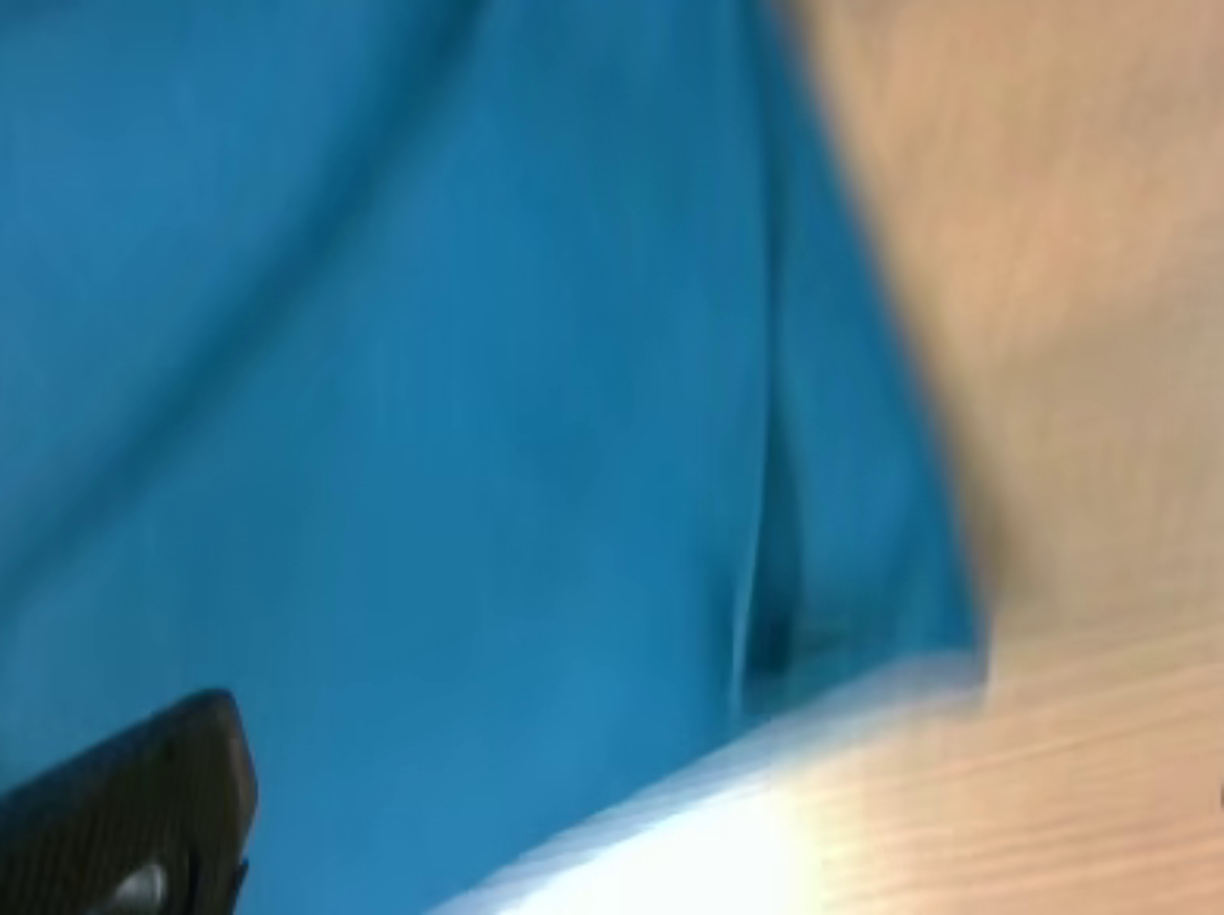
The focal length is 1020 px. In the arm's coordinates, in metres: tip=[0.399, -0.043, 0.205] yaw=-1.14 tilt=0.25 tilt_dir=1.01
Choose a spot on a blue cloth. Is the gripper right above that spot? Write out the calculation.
Blue cloth: pixel (341, 388)
Going straight down, the gripper lands at: (867, 331)
Offset right in the image ≈ -0.173 m
Offset up in the image ≈ -0.024 m
Image right, in the arm's axes = (cos(yaw), sin(yaw)) = (cos(-1.14), sin(-1.14)) = (0.418, -0.909)
Image up, in the arm's axes = (-sin(yaw), cos(yaw)) = (0.909, 0.418)
Move = offset right × image right + offset up × image up = -0.173 × (0.418, -0.909) + (-0.024) × (0.909, 0.418) = (-0.094, 0.147) m
New position = tip + move = (0.399, -0.043) + (-0.094, 0.147) = (0.305, 0.104) m
Distance to move = √((-0.094)² + 0.147²) = 0.174 m
Lined up (within 0.02 m)? 0.174 ≥ 0.02, so no
